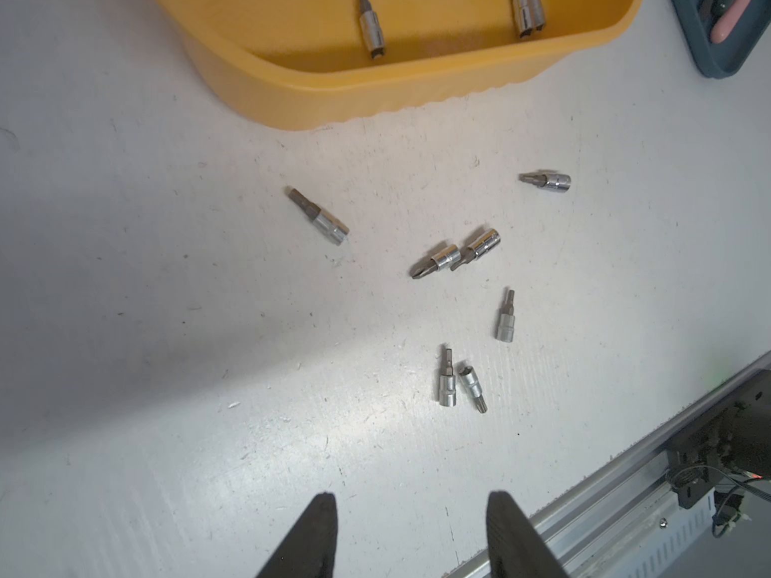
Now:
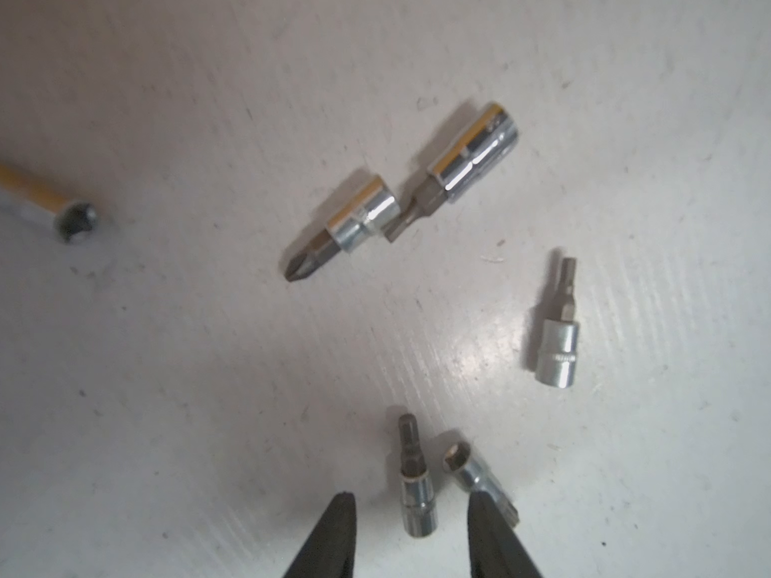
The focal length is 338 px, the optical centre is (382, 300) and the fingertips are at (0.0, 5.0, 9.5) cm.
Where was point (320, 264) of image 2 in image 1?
[427, 274]
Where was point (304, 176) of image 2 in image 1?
[424, 238]
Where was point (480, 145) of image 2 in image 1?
[488, 242]
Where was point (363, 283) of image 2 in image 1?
[436, 286]
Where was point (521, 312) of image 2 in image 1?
[492, 311]
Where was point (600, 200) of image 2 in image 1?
[521, 271]
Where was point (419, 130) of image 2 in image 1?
[464, 231]
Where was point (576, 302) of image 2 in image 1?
[514, 308]
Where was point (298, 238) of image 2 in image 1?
[417, 262]
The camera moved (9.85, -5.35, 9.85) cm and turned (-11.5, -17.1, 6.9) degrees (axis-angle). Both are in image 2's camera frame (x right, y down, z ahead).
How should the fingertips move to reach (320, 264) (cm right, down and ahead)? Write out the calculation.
Match in image 1: (427, 274)
Lens distortion: small
Corrected for the turn = (427, 274) rotated by (11.5, 17.1, -6.9) degrees = (533, 185)
Shift in x = 533 − 320 = 213 px
Pixels from centre = 533 − 382 = 151 px
Depth = (focal length × move right − pixels from centre × move ahead) ÷ shift = (338 × 9.85 − 151 × 9.85) ÷ 213 = (3329.3 − 1487.35) ÷ 213 = 1841.95 ÷ 213 = 8.6 cm
Right of the camera = (x − centre x) × depth ÷ focal length = (320 − 382) × 8.6 ÷ 338 = -1.6 cm
Down from the camera = (y − centre y) × depth ÷ focal length = (264 − 300) × 8.6 ÷ 338 = -0.9 cm
Offset = (right, down, depth) − fingertips = (-1.6, -0.9, 8.6) − (0.0, 5.0, 9.5) = (-1.6, -5.9, -0.9) cm
If I closed now, would that point be between the fingertips? no
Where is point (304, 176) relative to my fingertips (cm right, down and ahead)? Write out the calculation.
Match in image 1: (424, 238)
Lens distortion: small
Corrected for the turn = (424, 238) rotated by (11.5, 17.1, -6.9) degrees = (527, 143)
Shift in x = 527 − 304 = 223 px
Pixels from centre = 527 − 382 = 145 px
Depth = (focal length × move right − pixels from centre × move ahead) ÷ shift = (338 × 9.85 − 145 × 9.85) ÷ 223 = (3329.3 − 1428.25) ÷ 223 = 1901.05 ÷ 223 = 8.5 cm
Right of the camera ≈ -2.0 cm
Down from the camera ≈ -2.9 cm
Offset = (right, down, depth) − fingertips = (-2.0, -2.9, 8.5) − (0.0, 5.0, 9.5) = (-2.0, -7.9, -1.0) cm
If I closed now, would that point be between the fingertips? no
